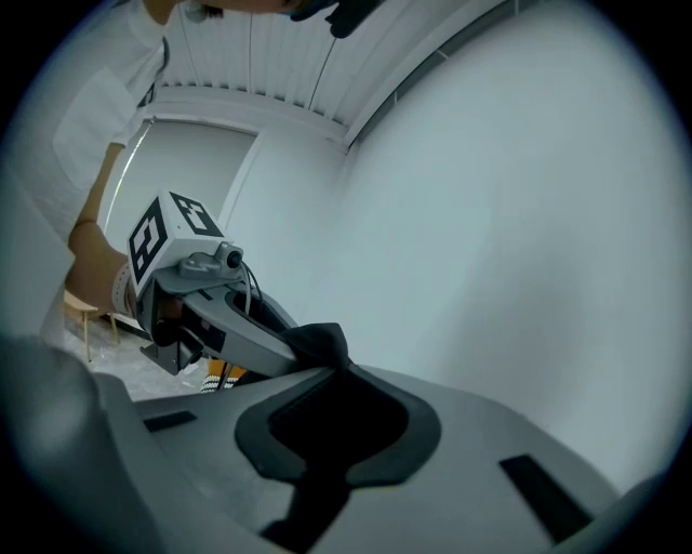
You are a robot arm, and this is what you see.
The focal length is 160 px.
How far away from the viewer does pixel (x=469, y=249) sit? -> It's 34.0 cm away.
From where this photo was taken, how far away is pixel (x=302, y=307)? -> Its depth is about 155.9 cm.
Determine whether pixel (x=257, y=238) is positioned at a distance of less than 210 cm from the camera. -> Yep.
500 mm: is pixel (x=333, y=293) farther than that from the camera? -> Yep.
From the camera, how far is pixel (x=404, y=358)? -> The depth is 42.8 cm.
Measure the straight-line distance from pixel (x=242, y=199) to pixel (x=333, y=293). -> 125.4 cm
